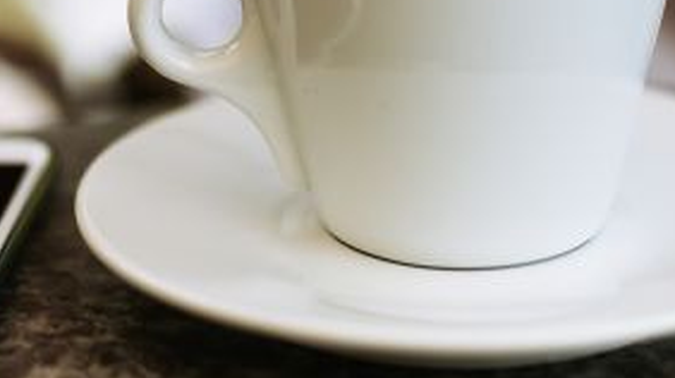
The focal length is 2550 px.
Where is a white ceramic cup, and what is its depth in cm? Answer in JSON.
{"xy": [429, 77], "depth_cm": 47.3}
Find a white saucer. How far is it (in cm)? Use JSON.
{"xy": [585, 300], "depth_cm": 47.0}
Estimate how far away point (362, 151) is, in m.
0.48
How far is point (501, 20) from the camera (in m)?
0.47
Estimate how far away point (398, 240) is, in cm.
48.9
